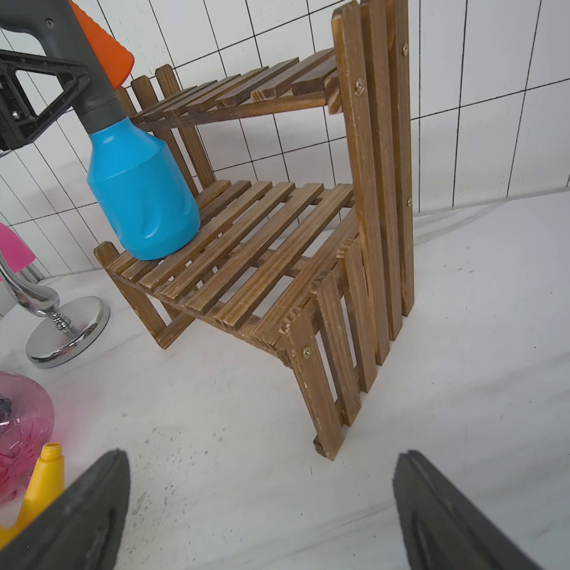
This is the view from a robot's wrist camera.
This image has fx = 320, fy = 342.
Q1. Quick check: width of the blue bottle in centimetres?
A1. 8.5 cm.

Q2. How far away does the brown slatted shelf rack near (264, 238) sit from the point where this was shot in centimetres?
A2. 32.9 cm.

